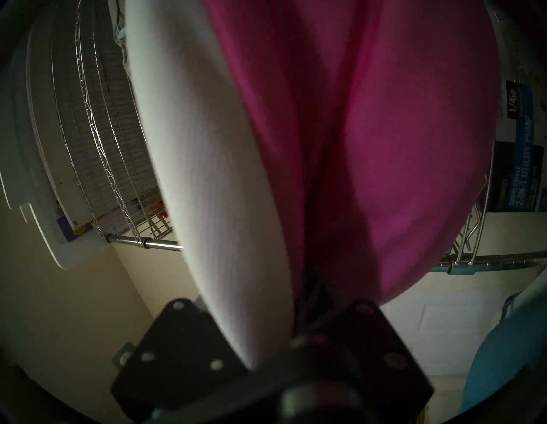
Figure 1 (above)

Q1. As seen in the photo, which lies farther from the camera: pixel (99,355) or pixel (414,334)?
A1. pixel (99,355)

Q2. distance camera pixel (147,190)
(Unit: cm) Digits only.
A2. 85.1

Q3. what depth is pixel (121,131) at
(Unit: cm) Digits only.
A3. 67.0

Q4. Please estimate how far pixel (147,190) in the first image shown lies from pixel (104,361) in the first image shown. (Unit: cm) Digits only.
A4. 194.3

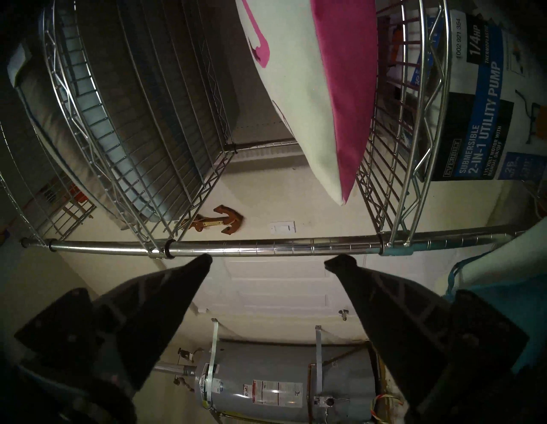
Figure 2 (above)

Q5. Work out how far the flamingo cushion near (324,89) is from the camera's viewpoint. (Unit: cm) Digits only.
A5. 19.2

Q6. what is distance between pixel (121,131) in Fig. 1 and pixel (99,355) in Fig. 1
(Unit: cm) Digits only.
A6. 210.4

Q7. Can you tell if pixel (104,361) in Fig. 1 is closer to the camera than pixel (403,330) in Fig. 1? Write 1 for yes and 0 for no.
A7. 0

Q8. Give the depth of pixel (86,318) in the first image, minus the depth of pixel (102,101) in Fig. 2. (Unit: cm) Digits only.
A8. 124.4

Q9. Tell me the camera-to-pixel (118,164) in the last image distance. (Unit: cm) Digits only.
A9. 27.2

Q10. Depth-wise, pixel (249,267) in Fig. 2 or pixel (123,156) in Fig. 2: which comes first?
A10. pixel (123,156) in Fig. 2

